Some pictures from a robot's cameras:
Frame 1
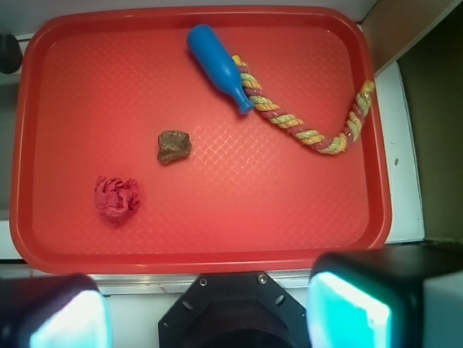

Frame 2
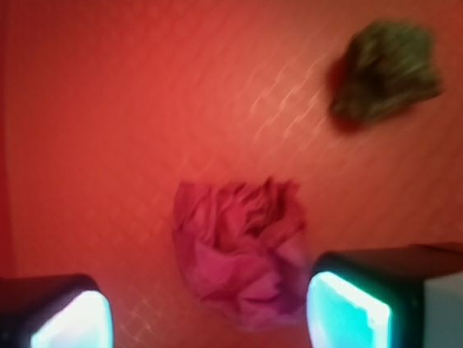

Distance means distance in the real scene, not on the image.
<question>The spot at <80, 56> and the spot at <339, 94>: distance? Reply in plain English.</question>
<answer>My estimate is 11.2 cm.</answer>
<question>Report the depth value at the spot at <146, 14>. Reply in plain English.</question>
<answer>About 11.3 cm.</answer>
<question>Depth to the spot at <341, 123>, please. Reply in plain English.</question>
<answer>The camera is 11.1 cm from the spot at <341, 123>.</answer>
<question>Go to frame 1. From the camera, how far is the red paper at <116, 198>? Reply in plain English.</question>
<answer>It's 25.2 cm away.</answer>
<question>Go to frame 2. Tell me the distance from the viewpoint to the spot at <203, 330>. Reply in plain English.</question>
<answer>Roughly 11.2 cm.</answer>
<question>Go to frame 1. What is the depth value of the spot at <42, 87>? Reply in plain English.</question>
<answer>Its depth is about 29.0 cm.</answer>
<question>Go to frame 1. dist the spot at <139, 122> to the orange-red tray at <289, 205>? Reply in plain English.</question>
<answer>Roughly 19.0 cm in a straight line.</answer>
